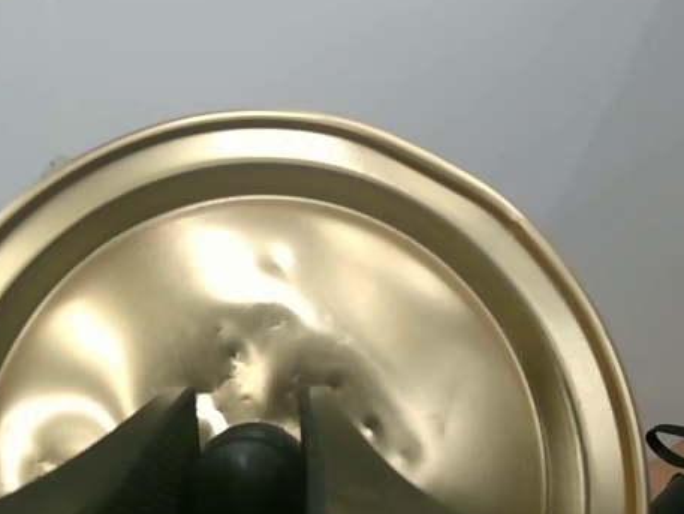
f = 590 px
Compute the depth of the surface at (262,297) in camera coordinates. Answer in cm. 13.9cm, roughly.
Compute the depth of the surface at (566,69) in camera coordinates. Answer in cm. 51.1cm, roughly.
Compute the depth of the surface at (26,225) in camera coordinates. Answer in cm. 12.9cm, roughly.
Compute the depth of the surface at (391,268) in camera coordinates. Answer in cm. 14.3cm, roughly.
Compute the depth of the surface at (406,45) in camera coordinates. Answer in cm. 45.5cm, roughly.
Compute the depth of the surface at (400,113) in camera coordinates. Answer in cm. 46.9cm, roughly.
